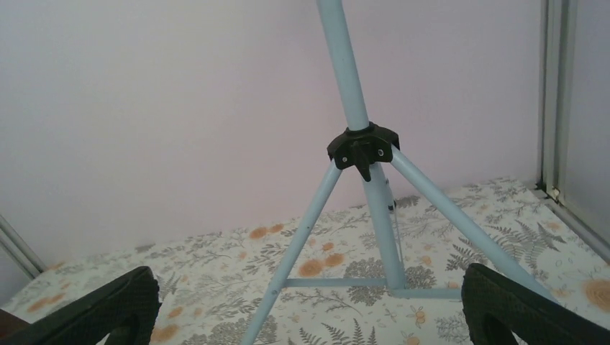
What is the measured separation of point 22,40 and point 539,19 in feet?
2.770

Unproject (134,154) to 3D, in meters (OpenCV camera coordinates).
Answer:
(-0.353, -0.043, 0.629)

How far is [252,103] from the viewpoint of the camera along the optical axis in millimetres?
549

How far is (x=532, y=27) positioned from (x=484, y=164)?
0.225 metres

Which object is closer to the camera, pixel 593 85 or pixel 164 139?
pixel 593 85

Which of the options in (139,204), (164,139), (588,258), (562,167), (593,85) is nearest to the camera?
(588,258)

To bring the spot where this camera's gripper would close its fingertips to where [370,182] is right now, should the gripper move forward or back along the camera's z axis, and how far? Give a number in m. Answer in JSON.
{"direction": "forward", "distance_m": 0.197}

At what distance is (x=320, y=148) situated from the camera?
0.576m

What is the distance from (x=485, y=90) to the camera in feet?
1.622

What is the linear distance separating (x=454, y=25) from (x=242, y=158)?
42.2cm

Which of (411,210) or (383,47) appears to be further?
(411,210)

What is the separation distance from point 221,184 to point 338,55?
0.460 metres

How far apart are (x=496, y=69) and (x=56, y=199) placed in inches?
36.93

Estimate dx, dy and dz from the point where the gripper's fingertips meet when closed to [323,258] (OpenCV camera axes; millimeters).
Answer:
(26, 105, 421)

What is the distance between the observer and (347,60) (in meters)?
0.245

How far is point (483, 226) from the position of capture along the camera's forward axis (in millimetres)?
471

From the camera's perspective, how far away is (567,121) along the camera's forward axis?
0.460m

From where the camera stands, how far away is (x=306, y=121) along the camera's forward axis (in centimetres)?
55.4

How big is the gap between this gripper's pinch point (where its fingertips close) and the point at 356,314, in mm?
345

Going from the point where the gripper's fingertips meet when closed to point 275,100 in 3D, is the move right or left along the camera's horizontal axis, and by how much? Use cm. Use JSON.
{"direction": "left", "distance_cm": 5.7}

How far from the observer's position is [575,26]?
0.405m

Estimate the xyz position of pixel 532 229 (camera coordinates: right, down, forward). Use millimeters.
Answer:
(323, 78, 437)

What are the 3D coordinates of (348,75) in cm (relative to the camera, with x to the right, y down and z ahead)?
(3.4, -8.1, 25.0)

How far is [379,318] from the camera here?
1.265ft

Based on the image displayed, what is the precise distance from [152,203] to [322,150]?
1.325 feet

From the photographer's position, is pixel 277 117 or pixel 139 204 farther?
pixel 139 204

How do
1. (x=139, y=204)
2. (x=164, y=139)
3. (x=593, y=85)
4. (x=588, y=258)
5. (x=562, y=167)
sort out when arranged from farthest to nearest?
(x=139, y=204) → (x=164, y=139) → (x=562, y=167) → (x=593, y=85) → (x=588, y=258)
